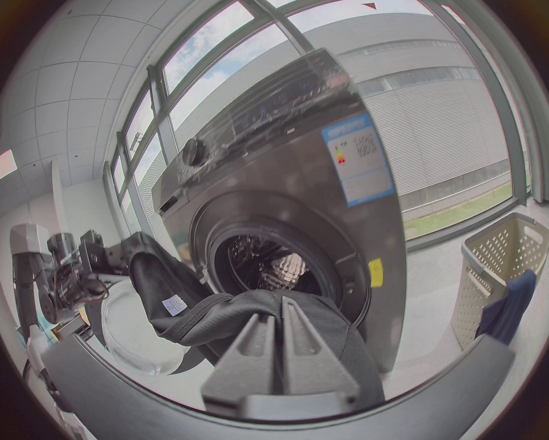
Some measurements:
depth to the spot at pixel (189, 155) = 0.258 m
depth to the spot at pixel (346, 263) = 0.225 m
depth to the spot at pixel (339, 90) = 0.140 m
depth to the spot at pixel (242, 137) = 0.211 m
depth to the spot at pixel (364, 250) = 0.203 m
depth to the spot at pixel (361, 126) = 0.153 m
